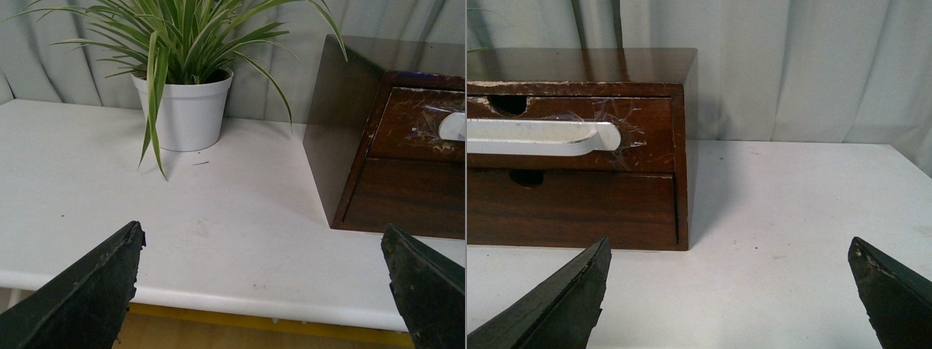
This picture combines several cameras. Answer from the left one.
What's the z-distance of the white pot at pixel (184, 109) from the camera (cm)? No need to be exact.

48 centimeters.

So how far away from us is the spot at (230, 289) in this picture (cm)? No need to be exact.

Around 30 centimeters.

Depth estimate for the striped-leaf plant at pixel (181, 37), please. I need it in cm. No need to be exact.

The camera is 44 centimeters from the striped-leaf plant at pixel (181, 37).

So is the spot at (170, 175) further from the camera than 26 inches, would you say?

No.

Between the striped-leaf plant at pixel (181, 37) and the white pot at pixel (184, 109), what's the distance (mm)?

They're about 111 millimeters apart.

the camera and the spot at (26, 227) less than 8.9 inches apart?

No.

